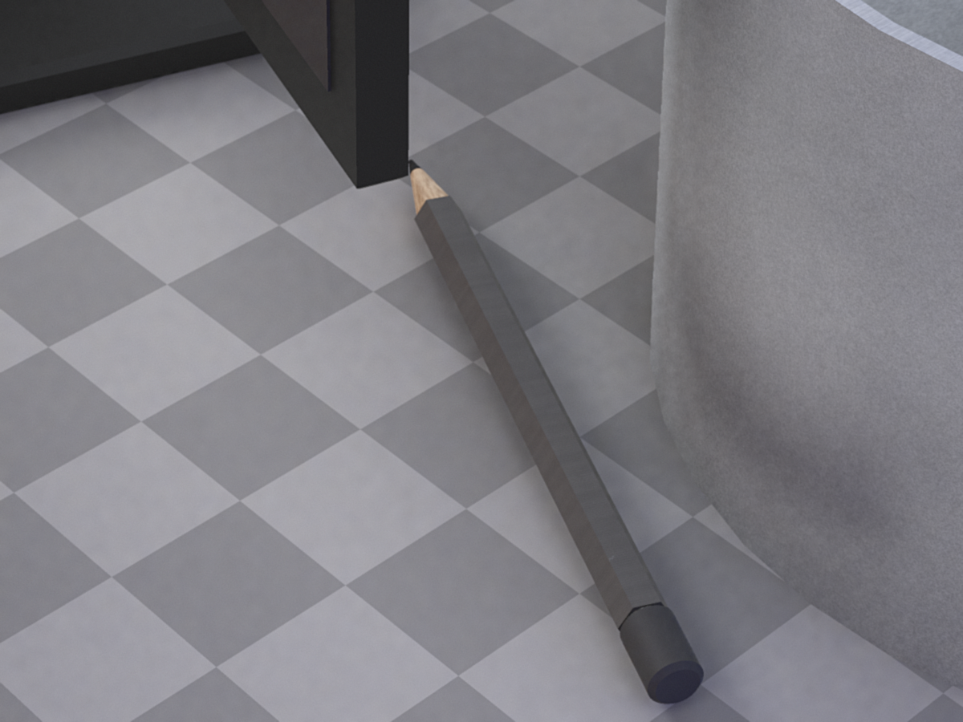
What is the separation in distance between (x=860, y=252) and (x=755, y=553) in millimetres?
78

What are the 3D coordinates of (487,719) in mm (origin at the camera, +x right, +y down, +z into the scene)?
(1, 57, 423)

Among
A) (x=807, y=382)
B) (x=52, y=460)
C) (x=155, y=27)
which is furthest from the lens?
(x=155, y=27)

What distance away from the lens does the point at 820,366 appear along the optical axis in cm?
41.3

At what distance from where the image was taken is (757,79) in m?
0.399

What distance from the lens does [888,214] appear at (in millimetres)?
385

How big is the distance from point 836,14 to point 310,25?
0.243 feet

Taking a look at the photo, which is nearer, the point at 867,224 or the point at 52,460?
the point at 867,224

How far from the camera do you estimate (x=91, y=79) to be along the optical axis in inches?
21.58

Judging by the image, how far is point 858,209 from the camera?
15.31 inches

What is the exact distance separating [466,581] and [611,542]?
2.6 centimetres

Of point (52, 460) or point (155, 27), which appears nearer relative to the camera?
point (52, 460)

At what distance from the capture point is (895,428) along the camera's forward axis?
0.407m

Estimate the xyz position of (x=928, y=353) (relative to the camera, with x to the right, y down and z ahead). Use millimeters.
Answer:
(66, -1, 393)

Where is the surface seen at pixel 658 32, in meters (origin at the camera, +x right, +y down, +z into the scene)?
(0.038, -0.071, 0.575)

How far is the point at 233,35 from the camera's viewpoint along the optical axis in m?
0.557

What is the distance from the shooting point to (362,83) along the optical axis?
1.198 ft

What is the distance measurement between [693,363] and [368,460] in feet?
0.199

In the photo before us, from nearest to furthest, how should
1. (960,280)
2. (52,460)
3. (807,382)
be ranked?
(960,280), (807,382), (52,460)

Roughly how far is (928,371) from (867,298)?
0.046 feet

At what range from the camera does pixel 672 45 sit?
438mm

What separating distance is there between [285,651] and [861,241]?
0.117 meters

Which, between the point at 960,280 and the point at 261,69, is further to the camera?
the point at 261,69
